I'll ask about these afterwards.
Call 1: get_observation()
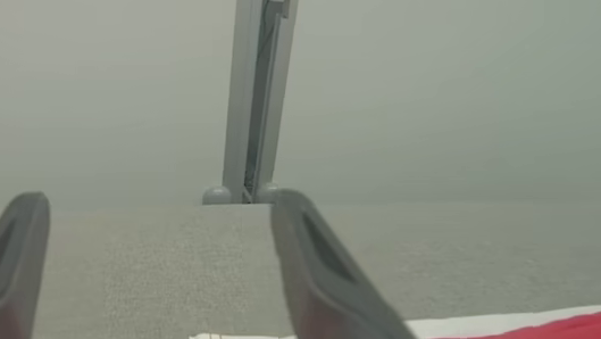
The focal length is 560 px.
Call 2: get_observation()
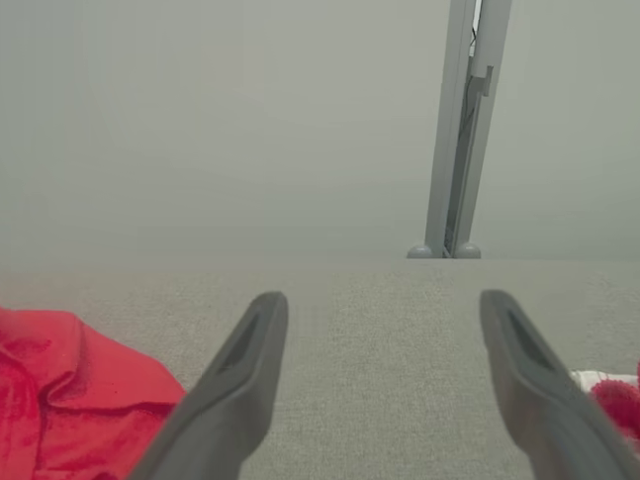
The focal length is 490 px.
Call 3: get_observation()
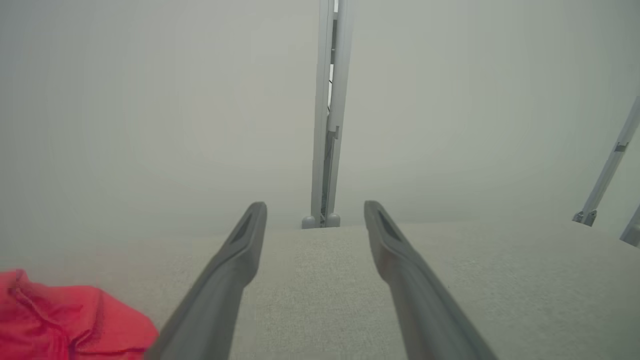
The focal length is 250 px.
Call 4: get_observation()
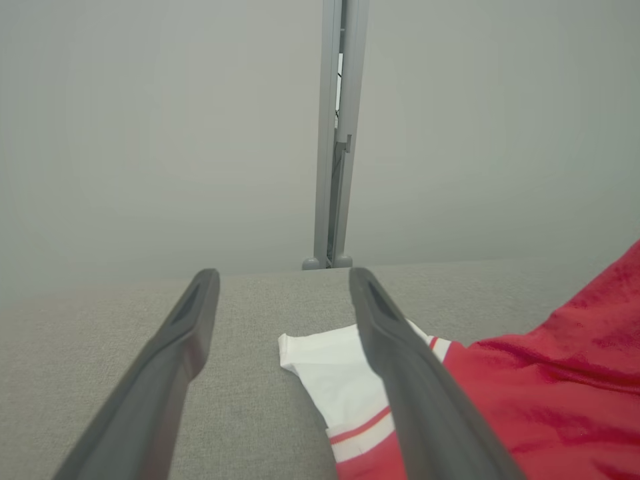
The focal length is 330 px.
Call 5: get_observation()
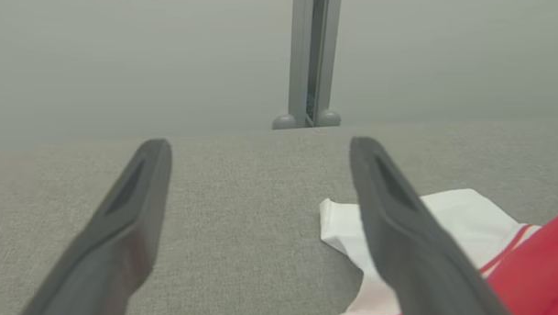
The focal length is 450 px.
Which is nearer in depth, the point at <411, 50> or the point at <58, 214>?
point at <58, 214>
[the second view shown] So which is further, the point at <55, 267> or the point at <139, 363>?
point at <55, 267>
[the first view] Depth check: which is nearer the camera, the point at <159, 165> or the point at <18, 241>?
point at <18, 241>
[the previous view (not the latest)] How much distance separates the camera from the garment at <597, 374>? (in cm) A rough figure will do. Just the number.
24
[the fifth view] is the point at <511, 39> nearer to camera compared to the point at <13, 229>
no
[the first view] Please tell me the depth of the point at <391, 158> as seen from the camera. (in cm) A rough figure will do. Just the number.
83
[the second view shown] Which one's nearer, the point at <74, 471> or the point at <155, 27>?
point at <74, 471>
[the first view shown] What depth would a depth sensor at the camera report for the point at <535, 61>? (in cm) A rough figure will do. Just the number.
81
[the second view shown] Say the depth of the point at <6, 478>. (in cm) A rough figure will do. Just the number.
23
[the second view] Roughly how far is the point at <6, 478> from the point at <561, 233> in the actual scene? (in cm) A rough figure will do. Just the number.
73
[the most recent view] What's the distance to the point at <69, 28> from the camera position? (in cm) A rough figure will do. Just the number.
63
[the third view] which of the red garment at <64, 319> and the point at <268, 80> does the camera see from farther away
point at <268, 80>
